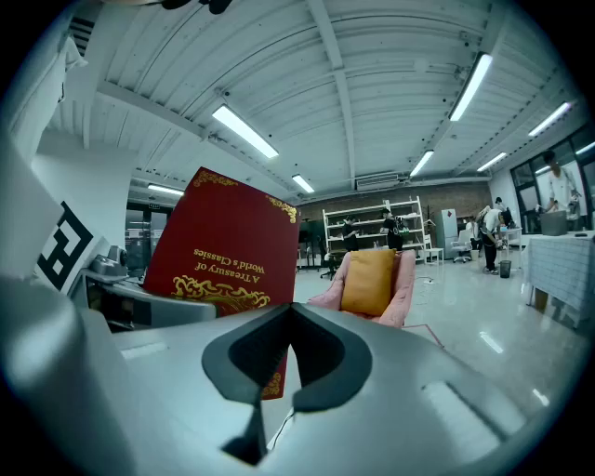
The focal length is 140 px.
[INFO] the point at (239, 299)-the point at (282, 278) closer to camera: The point at (239, 299).
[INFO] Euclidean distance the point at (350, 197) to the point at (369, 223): 1.20 metres.
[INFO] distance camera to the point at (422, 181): 3.50 metres.
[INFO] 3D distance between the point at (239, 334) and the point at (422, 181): 5.73 metres.
